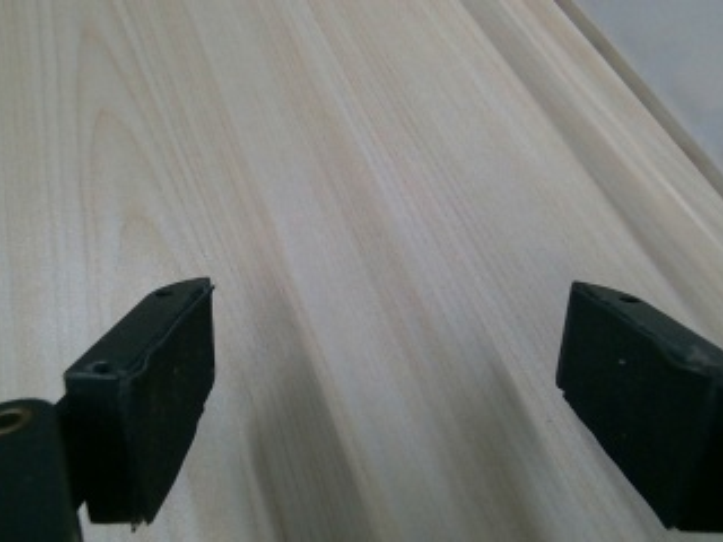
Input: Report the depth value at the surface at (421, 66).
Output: 17 centimetres
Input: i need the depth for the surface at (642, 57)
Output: 16 centimetres
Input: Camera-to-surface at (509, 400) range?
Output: 12 centimetres
